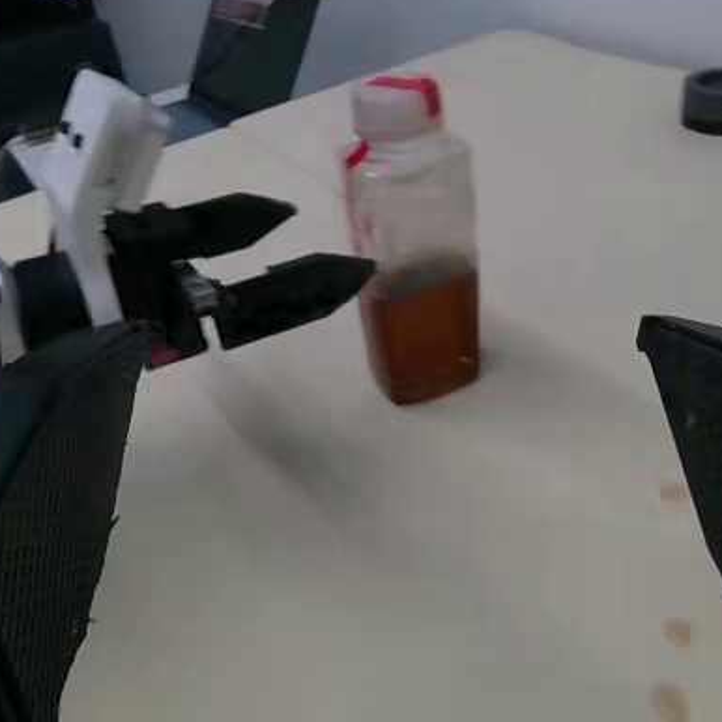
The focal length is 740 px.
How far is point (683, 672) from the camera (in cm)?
25.4
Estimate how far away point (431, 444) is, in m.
0.361
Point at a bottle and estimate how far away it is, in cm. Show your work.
Pixel: (408, 171)
Endpoints: (354, 243), (473, 232)
Span in the image = sqrt((473 - 354)**2 + (243 - 232)**2) = 120 px
Actual span ~ 5.6 cm
Depth = focal length * actual span / span in the image = 740 * 5.6 / 120 = 34.5 cm
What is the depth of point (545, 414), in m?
0.367
